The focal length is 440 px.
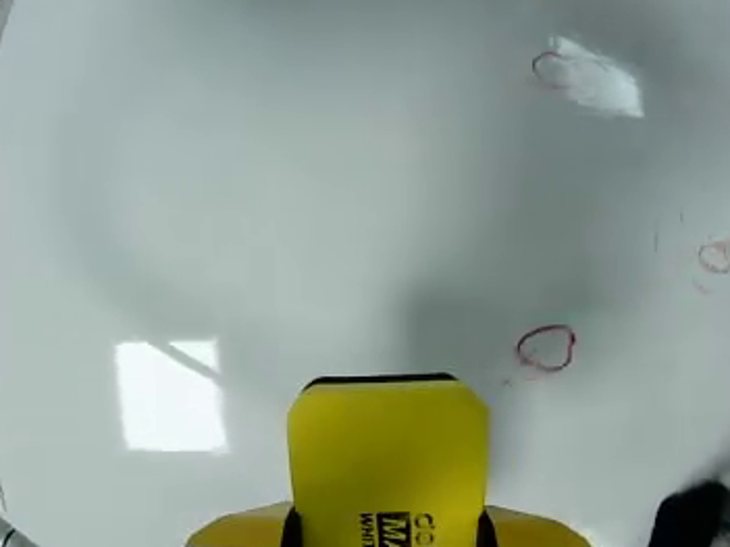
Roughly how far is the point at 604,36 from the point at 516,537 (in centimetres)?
28.3

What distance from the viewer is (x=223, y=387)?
201mm

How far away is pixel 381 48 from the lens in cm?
21.1

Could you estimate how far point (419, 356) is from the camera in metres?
0.208

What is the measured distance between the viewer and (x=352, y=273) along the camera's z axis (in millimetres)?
207

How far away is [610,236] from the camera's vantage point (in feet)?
0.712

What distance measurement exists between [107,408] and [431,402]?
7.44 inches

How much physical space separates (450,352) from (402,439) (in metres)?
0.126

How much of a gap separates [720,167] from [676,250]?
0.084 m

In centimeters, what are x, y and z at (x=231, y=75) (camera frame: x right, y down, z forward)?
(-7.0, -10.4, 20.6)

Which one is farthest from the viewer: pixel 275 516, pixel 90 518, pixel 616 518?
pixel 616 518

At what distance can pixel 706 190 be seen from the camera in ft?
0.735

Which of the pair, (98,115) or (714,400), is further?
(714,400)

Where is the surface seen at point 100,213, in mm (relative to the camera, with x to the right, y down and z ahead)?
(-138, -35, 199)

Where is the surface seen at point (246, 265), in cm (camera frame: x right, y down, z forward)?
(-5.6, -0.5, 20.3)

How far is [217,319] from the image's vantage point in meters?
0.202

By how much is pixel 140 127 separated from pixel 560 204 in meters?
0.225

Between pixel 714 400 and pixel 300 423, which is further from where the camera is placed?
pixel 714 400

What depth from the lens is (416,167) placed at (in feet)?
0.690

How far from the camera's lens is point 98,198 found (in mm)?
199

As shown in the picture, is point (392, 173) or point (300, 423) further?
point (392, 173)

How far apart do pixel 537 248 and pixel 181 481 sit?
0.222 meters

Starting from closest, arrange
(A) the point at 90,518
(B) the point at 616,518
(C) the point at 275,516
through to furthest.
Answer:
(C) the point at 275,516
(A) the point at 90,518
(B) the point at 616,518
